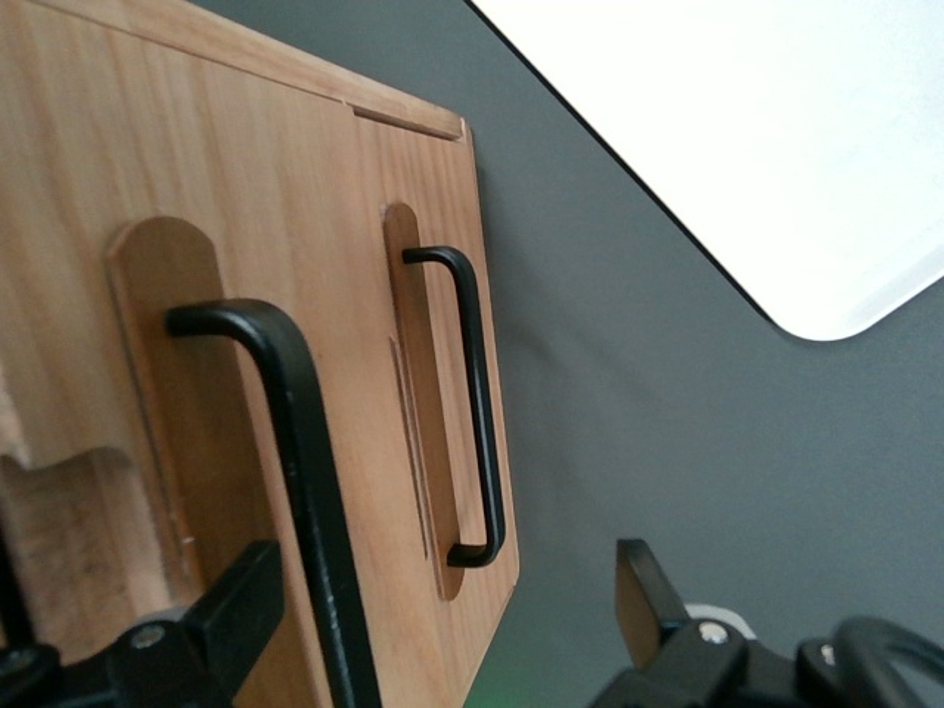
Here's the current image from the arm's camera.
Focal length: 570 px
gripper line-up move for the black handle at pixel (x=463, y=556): right by 0.1 cm; down by 7.1 cm
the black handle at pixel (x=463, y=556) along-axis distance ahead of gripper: 13.6 cm
